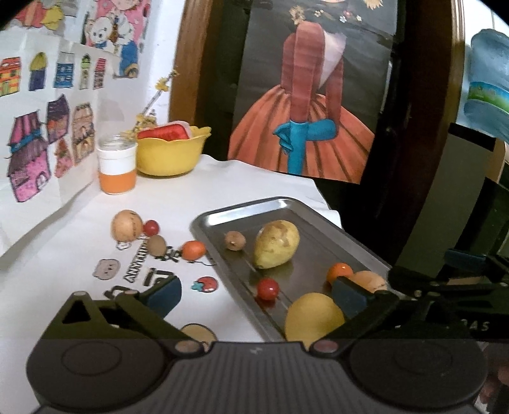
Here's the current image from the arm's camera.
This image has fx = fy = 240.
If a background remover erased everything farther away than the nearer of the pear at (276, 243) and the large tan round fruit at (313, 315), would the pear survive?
no
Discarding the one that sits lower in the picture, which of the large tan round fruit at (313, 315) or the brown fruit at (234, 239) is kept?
the brown fruit
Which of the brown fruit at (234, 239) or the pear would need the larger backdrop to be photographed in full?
the pear
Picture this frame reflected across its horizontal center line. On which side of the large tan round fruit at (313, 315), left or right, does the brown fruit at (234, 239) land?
left
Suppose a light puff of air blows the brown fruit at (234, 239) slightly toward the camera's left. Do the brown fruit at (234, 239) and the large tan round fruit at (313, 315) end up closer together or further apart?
further apart
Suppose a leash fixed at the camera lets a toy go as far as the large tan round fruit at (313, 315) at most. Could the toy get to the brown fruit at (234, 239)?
no
